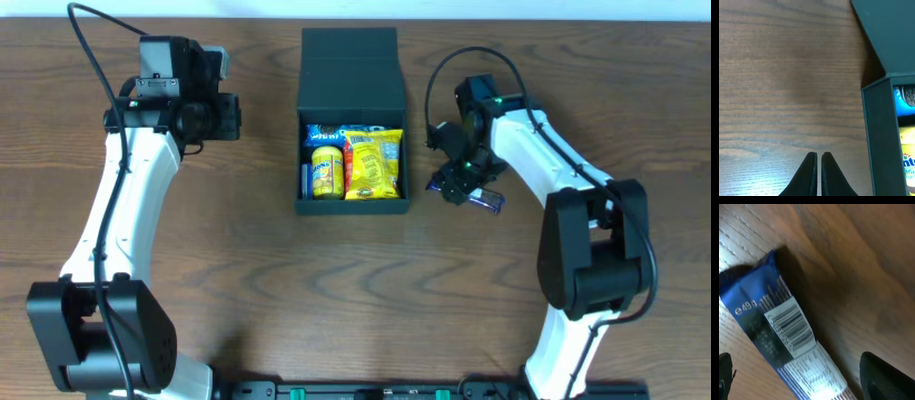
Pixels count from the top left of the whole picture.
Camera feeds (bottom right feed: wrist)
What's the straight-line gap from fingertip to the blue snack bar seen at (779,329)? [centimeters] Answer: about 2.2 cm
